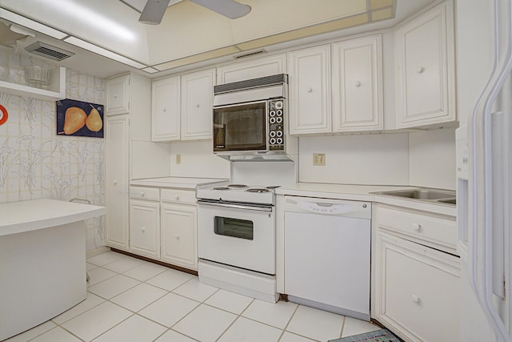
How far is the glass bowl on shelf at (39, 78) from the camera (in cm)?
224.4
